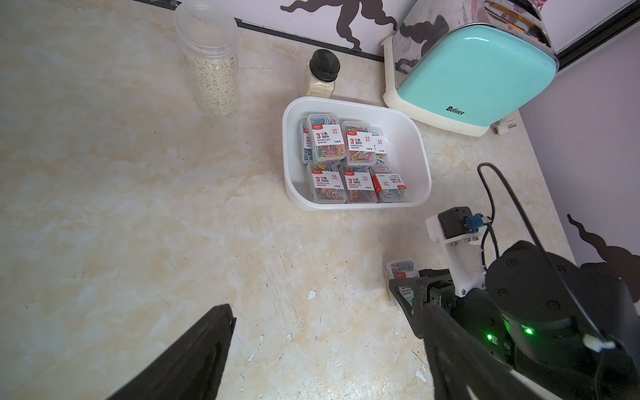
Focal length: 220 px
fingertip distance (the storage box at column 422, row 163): 350 mm.
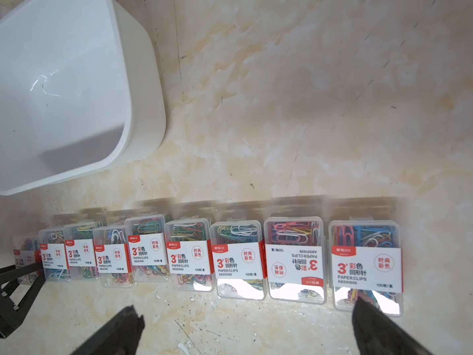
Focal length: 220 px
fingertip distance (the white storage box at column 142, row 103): 195 mm.
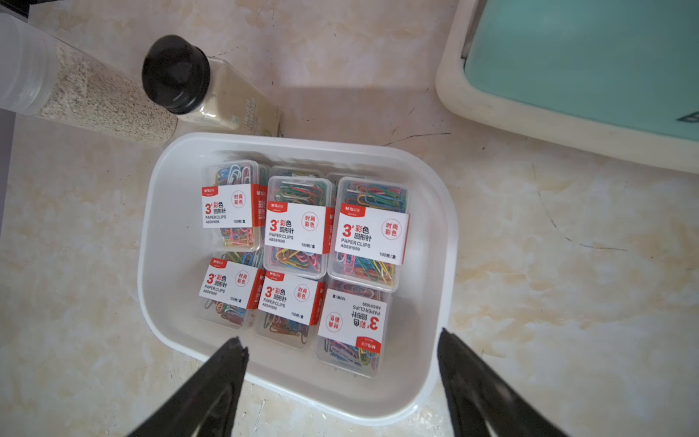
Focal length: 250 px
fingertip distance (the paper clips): 107 mm.
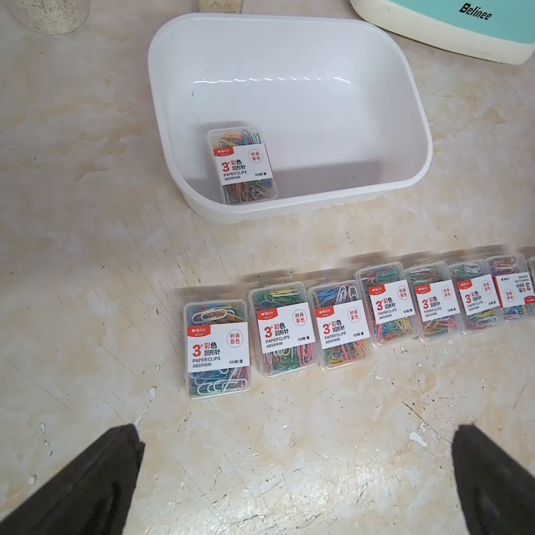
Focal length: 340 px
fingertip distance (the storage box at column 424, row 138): 301 mm.
